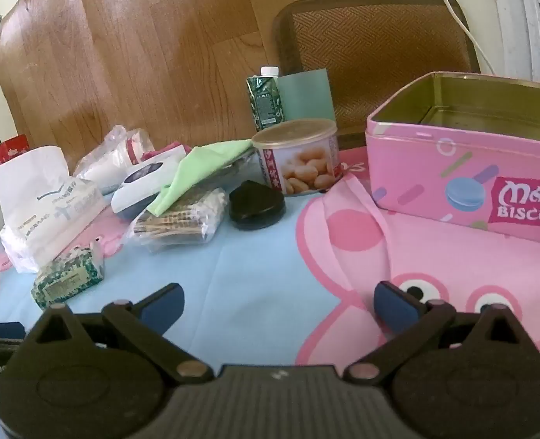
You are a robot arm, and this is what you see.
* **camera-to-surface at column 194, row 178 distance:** 22.3 cm
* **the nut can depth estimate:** 24.0 cm
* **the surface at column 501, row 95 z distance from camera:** 28.8 cm
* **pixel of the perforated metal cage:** Not visible
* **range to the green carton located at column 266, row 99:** 40.5 cm
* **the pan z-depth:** Pan not visible
